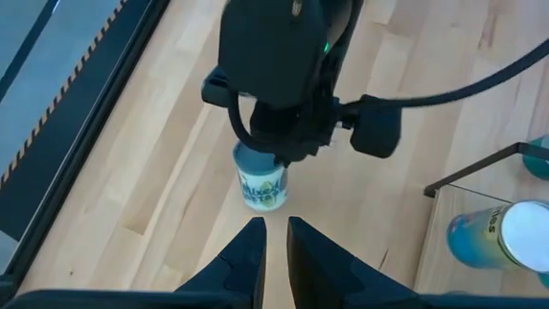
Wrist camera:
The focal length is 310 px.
For a straight-on approach to the can @ (498, 235), shift the end effector 23.1 centimetres to the right and 9.8 centimetres down.
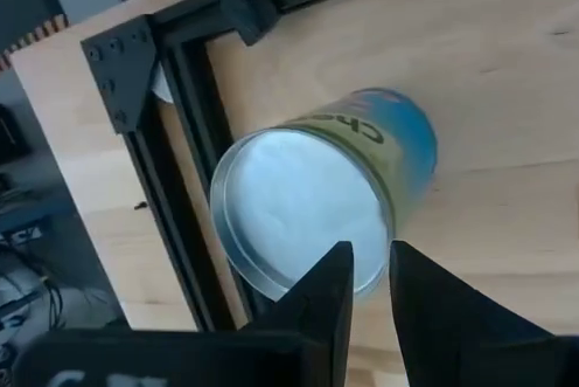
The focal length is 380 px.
For a straight-on approach to the can, shift the end effector 1.4 centimetres to the left and 1.6 centimetres up.
